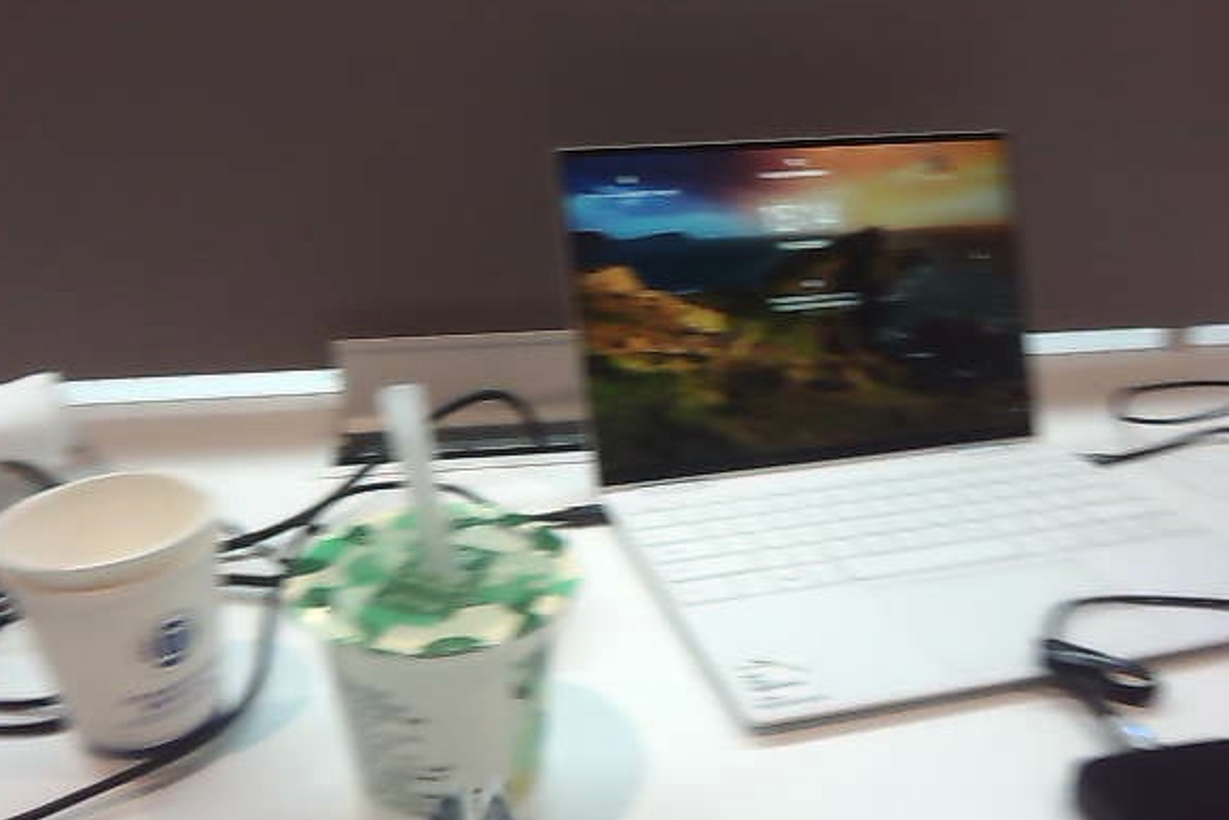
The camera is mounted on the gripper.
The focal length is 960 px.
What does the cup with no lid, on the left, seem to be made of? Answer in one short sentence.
It seems to be made of paper.
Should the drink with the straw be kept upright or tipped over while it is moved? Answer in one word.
Upright
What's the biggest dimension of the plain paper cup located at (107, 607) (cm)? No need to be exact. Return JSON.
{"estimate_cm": 10}
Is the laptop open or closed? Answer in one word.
Open
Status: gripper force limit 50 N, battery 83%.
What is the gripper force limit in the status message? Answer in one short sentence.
The gripper force limit is 50 N.
